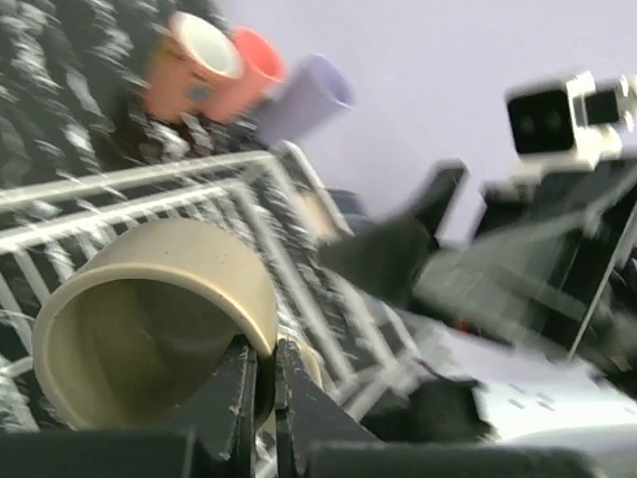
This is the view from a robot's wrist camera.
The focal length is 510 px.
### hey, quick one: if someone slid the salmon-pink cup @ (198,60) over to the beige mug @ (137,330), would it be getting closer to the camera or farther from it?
closer

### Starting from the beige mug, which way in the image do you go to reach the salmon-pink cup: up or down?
up

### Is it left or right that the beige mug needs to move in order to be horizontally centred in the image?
right

